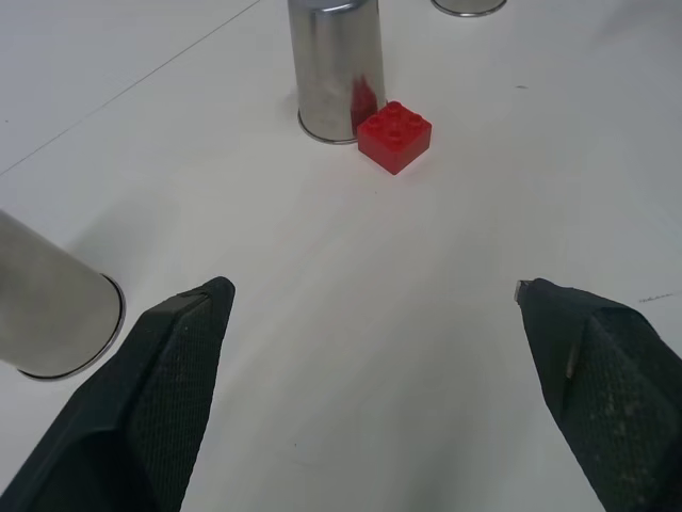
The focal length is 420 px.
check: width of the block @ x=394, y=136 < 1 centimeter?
no
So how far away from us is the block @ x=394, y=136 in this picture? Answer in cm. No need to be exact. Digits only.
24
